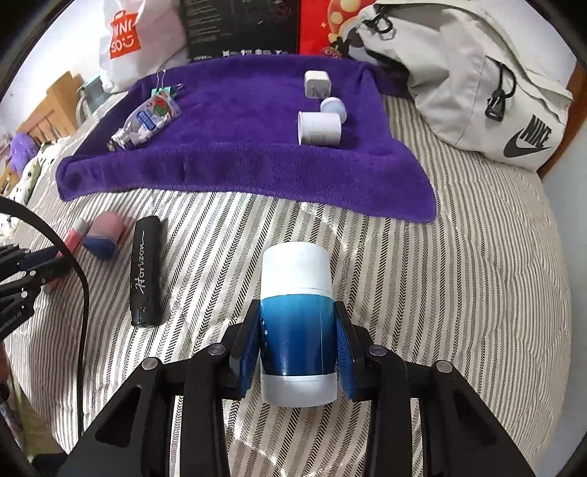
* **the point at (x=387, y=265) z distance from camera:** 13.7 cm
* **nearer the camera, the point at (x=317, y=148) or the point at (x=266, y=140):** the point at (x=317, y=148)
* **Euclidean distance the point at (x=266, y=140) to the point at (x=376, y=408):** 19.6 cm
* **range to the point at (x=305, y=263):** 10.4 cm
